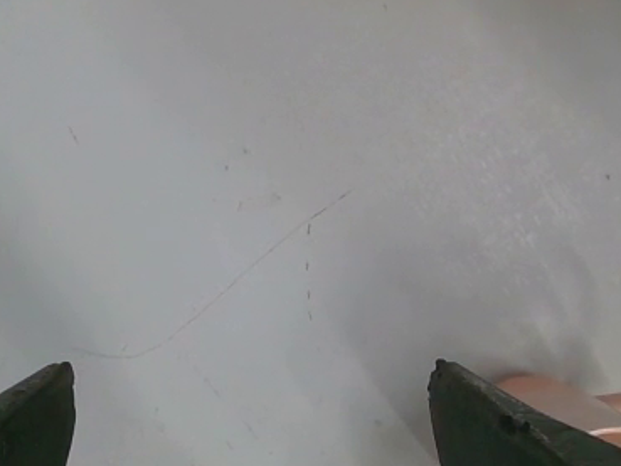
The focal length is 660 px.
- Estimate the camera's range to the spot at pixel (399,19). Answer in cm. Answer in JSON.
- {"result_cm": 34.4}
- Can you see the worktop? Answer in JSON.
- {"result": true}
